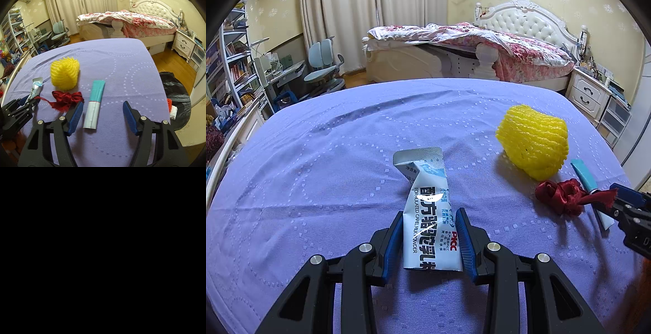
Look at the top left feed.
How far off is the red ribbon at x=67, y=99 from whoever took this picture, in centimetres? Roughly is fine.
=> 13 cm.
Which one's further back, the point at x=62, y=82 or the point at x=168, y=52?
=> The point at x=168, y=52.
So how far away from us is the point at x=68, y=64 in this picture, in centimetres? Roughly is fine.
=> 14 cm.
